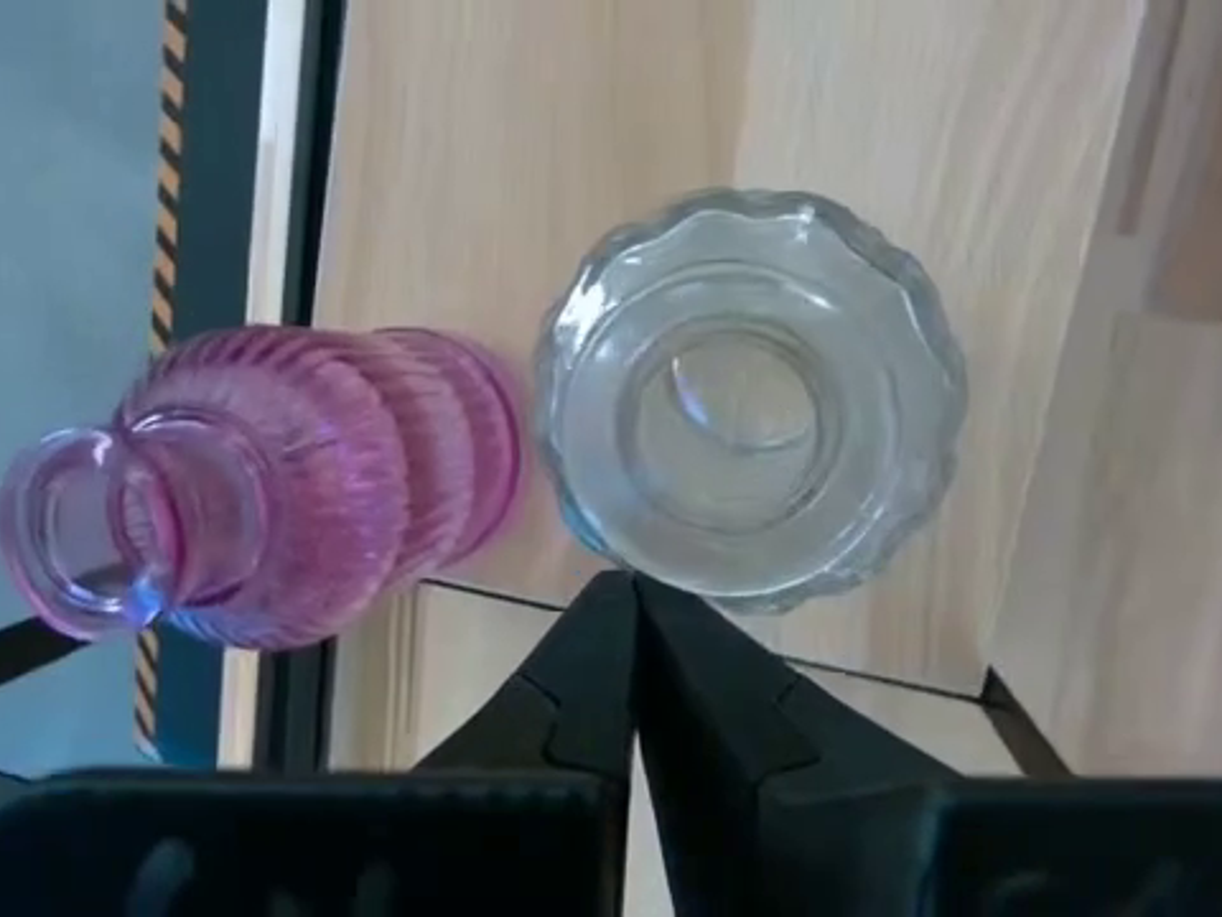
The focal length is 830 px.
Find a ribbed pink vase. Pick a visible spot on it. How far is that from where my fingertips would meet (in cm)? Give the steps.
Where the fingertips would meet: pixel (641, 609), depth: about 11.0 cm
Ribbed pink vase: pixel (296, 472), depth: about 13.4 cm
Ahead = object depth - fingertip depth = 13.4 - 11.0 = 2.4 cm
Right of the fingertips: about -5.4 cm
Down from the fingertips: about -1.8 cm
Total distance = sqrt(ahead^2 + right^2 + down^2) = sqrt(2.4^2 + (-5.4)^2 + (-1.8)^2) = 6.2 cm
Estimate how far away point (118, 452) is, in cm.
11.2
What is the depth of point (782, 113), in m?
0.20
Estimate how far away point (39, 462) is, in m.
0.11
